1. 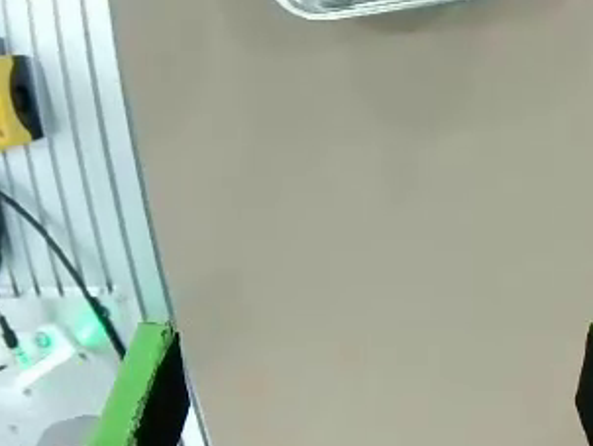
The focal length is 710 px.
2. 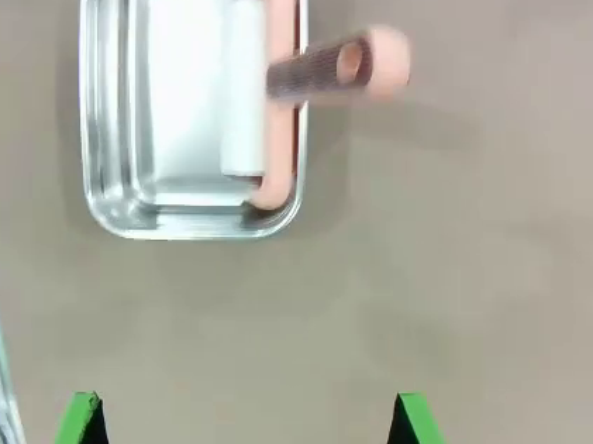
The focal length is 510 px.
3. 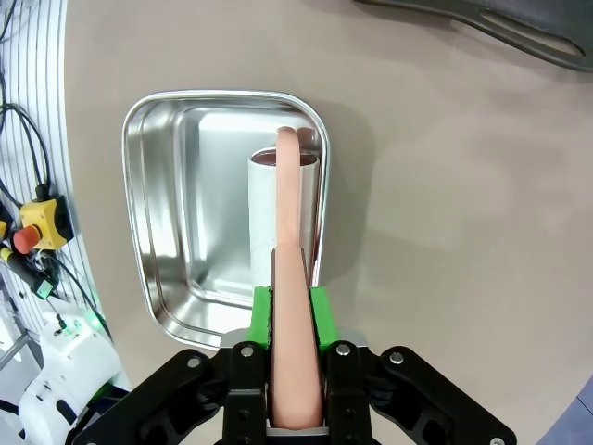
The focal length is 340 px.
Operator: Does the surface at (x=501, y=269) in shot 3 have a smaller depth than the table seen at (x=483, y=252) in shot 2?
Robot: yes
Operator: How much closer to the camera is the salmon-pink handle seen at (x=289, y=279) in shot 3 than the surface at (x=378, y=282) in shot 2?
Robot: 19.4 cm
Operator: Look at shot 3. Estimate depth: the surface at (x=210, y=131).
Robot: 23.2 cm
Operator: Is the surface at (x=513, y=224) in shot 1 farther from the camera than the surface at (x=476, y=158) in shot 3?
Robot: yes
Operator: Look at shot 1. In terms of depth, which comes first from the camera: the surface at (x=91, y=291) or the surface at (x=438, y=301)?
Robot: the surface at (x=438, y=301)
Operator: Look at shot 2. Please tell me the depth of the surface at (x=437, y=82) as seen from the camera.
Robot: 31.9 cm
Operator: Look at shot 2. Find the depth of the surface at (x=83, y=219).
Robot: 34.3 cm
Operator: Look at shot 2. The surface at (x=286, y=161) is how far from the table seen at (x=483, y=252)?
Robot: 15.7 cm
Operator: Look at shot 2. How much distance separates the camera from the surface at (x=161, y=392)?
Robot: 36.7 cm
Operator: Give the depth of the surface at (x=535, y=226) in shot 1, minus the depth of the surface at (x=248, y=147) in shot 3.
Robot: 14.7 cm
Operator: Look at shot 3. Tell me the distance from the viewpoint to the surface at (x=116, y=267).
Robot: 30.3 cm
